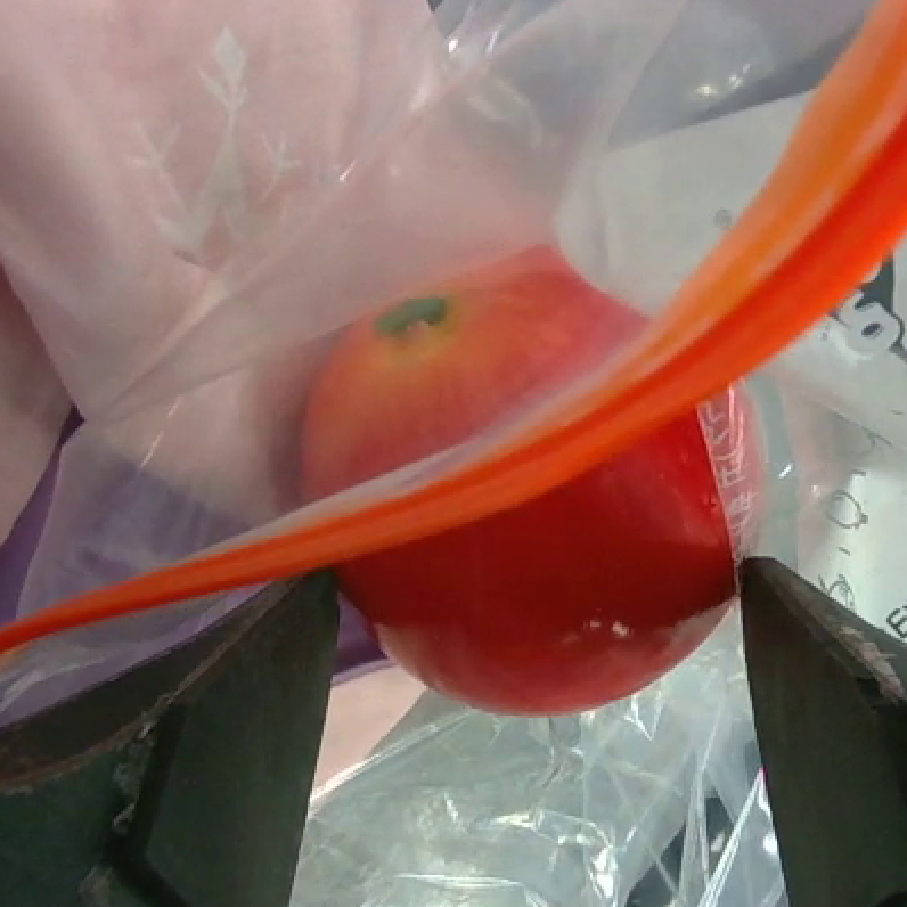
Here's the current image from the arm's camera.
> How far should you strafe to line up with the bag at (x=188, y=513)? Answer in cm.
Left by 5.6 cm.
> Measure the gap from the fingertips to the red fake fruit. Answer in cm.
About 2.2 cm.
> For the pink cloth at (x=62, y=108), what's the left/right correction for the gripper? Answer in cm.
Left by 4.6 cm.
